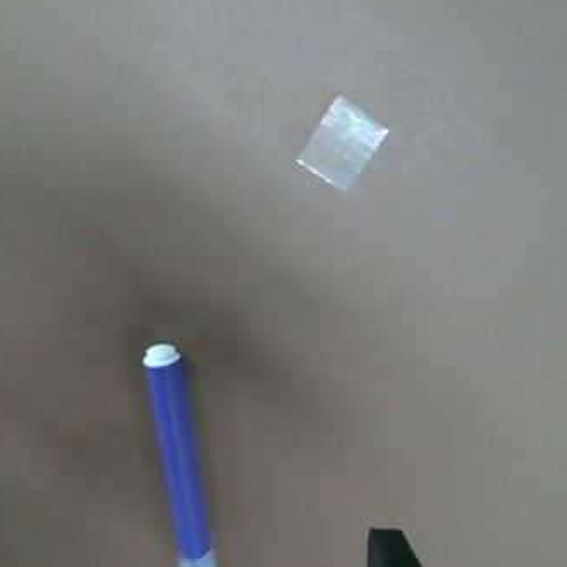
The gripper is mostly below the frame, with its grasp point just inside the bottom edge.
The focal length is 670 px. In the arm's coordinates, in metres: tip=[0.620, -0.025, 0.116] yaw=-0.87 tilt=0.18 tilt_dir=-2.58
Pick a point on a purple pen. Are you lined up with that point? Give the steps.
Purple pen: at (165, 377)
Going straight down, the gripper lands at: (197, 360)
Gap right in the image ≈ -0.012 m
Gap up in the image ≈ -0.003 m
Image right, in the arm's axes = (cos(yaw), sin(yaw)) = (cos(-0.87), sin(-0.87)) = (0.645, -0.764)
Image up, in the arm's axes = (-sin(yaw), cos(yaw)) = (0.764, 0.645)
Move = gap right × image right + gap up × image up = -0.012 × (0.645, -0.764) + (-0.003) × (0.764, 0.645) = (-0.010, 0.007) m
Target = tip + move = (0.620, -0.025) + (-0.010, 0.007) = (0.610, -0.018) m
Distance to move = √((-0.010)² + 0.007²) = 0.012 m
Lined up (within 0.02 m)? 0.012 < 0.02, so yes
